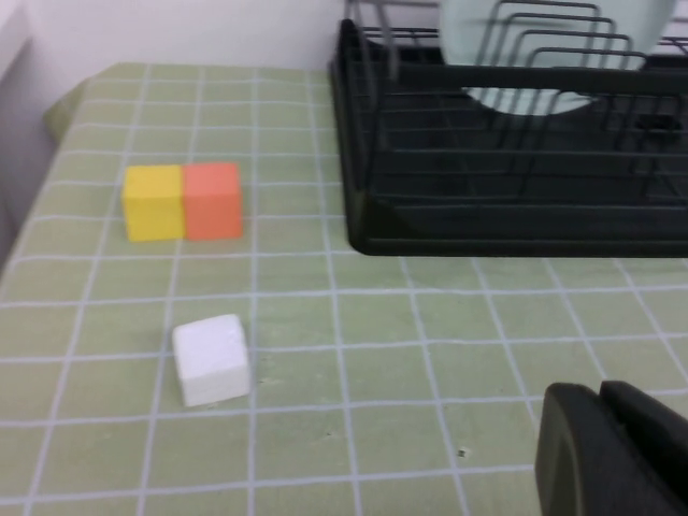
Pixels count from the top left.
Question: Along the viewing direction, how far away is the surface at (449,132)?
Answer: Approximately 54.8 cm.

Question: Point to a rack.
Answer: (506,231)

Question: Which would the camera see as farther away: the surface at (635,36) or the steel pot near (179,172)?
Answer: This photo doesn't show any steel pot.

